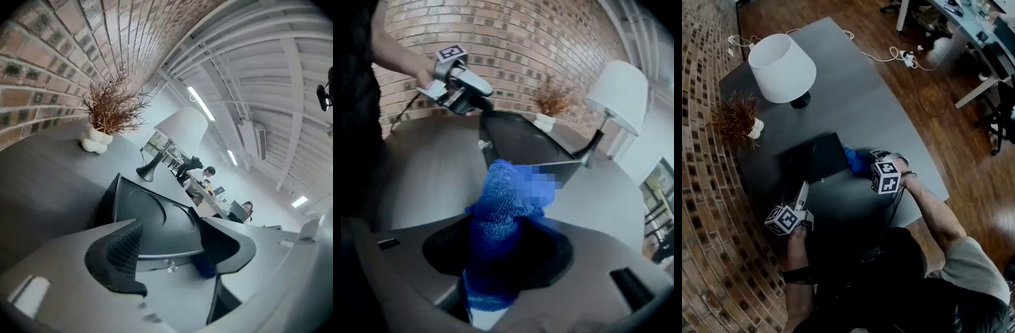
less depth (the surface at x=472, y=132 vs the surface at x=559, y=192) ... the surface at x=559, y=192
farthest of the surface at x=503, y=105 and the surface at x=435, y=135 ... the surface at x=503, y=105
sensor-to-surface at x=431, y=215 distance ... 11.3 cm
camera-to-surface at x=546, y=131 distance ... 47.2 cm
